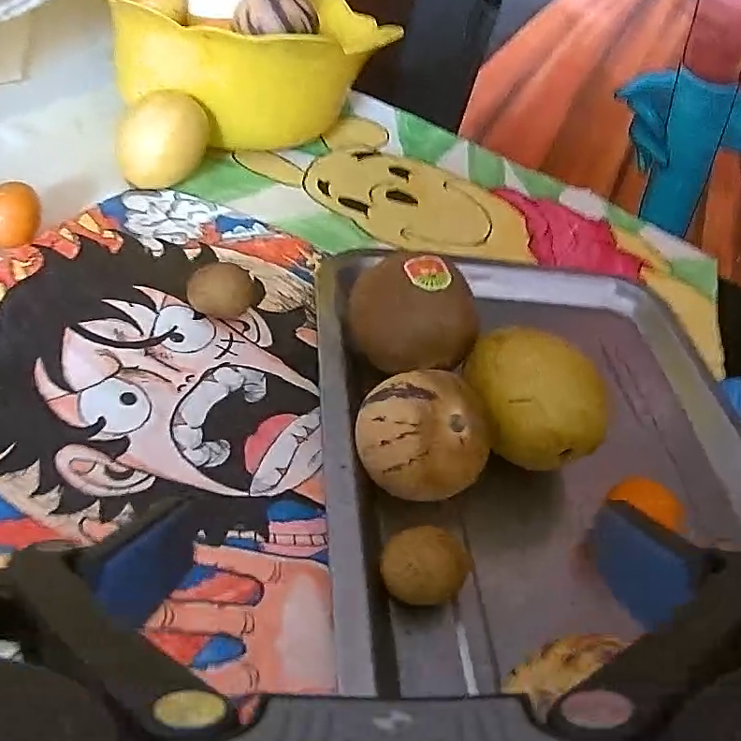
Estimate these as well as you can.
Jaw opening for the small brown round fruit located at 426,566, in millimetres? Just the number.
27

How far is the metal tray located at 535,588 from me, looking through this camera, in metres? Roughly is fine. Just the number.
0.23

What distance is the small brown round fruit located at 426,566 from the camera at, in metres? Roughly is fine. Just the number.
0.21

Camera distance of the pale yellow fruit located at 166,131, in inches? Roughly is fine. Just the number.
15

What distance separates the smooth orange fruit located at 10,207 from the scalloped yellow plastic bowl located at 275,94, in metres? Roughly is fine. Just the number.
0.19

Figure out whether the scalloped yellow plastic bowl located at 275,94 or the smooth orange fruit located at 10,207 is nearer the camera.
smooth orange fruit

